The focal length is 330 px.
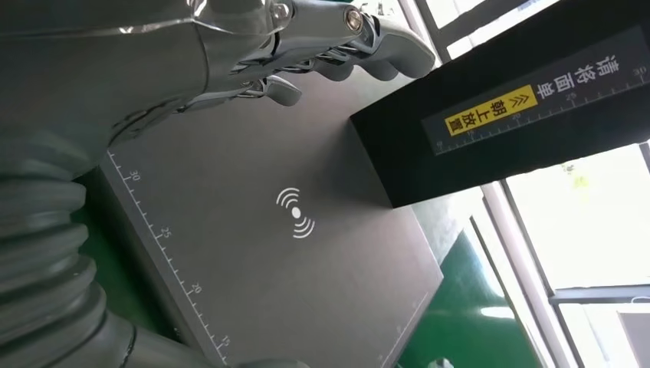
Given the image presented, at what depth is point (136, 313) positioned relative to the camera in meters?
0.172

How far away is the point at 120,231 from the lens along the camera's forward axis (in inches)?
6.86
